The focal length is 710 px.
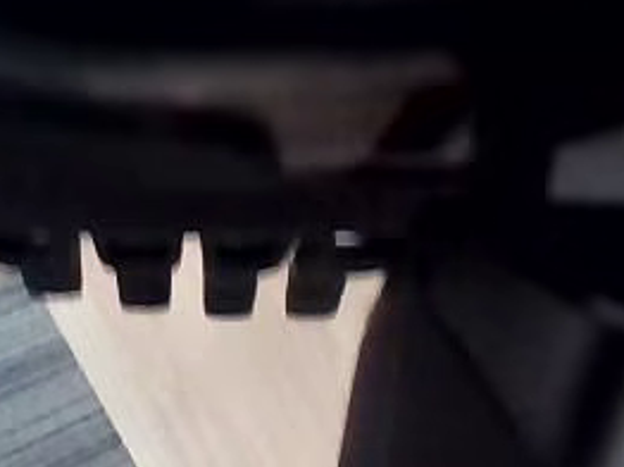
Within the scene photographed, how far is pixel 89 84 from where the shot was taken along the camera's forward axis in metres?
0.044

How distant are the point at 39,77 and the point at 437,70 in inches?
0.95

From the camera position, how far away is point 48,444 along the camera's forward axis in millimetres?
516

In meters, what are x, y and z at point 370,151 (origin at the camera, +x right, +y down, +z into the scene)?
(0.004, -0.005, 0.051)

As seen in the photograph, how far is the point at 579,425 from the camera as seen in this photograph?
0.127 feet

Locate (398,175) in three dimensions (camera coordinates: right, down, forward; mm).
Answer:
(6, -4, 53)

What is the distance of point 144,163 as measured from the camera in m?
0.050

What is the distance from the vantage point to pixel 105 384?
0.543 metres

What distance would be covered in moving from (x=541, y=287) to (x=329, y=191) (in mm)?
18

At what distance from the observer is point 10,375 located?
0.530 metres

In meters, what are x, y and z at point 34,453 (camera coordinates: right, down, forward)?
(-0.214, 0.167, 0.508)

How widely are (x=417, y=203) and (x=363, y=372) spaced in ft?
0.042

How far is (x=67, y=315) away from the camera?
556 millimetres

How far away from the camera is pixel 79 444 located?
1.727ft

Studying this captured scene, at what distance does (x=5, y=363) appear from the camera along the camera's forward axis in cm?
53.3

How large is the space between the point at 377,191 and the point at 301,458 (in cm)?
51.1
